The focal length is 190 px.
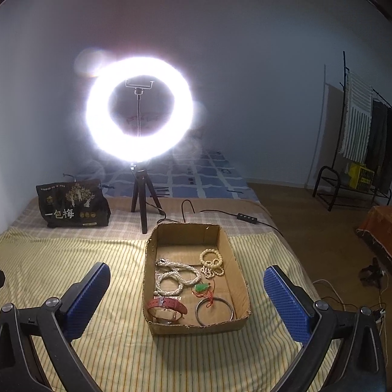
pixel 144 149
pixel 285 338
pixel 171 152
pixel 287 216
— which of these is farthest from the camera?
pixel 287 216

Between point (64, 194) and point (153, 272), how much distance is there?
360 millimetres

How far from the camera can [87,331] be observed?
0.728 feet

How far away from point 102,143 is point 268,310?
1.806ft

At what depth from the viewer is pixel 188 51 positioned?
1317 millimetres

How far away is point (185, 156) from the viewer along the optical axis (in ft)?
4.191

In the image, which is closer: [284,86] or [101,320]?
[101,320]

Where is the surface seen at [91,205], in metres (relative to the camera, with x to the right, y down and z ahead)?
(-0.306, 0.023, 0.484)

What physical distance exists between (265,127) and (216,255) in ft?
5.418

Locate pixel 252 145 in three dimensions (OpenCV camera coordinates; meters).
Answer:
(0.577, -0.515, 1.774)

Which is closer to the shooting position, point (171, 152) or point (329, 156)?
point (171, 152)

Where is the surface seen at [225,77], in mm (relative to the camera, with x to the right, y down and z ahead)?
(280, -1097, 1461)

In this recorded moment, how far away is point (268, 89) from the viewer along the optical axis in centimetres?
152.0

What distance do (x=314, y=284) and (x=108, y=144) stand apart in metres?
1.067

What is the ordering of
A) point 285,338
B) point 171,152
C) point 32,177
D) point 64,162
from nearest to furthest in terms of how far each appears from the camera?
point 285,338 < point 32,177 < point 64,162 < point 171,152

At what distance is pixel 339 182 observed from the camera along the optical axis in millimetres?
1394

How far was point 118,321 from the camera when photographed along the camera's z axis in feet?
0.842

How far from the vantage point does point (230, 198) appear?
2.505ft

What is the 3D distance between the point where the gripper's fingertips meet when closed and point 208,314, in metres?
0.238

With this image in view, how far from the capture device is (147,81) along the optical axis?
0.378 m

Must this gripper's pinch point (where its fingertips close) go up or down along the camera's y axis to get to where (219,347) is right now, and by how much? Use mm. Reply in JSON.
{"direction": "down", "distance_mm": 206}

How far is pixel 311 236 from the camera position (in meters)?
1.139

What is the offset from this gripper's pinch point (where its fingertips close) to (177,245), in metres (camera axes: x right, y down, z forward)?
(-0.042, 0.081, 0.334)

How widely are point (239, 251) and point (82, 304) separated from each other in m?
0.441

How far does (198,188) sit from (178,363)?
0.741 metres

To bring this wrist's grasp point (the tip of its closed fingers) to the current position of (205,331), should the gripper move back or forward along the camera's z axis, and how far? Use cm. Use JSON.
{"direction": "forward", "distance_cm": 11.2}
